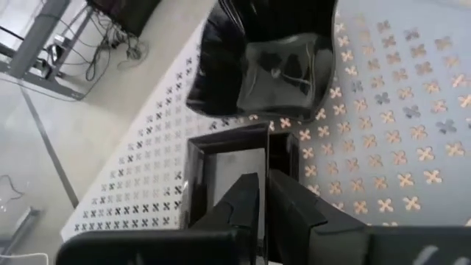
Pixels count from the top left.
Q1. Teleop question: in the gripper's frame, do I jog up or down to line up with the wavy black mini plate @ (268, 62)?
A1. It's up.

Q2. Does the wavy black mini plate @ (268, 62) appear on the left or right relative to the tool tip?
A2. Right, as far as I can tell.

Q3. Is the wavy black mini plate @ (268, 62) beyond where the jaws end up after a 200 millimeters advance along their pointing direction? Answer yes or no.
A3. no

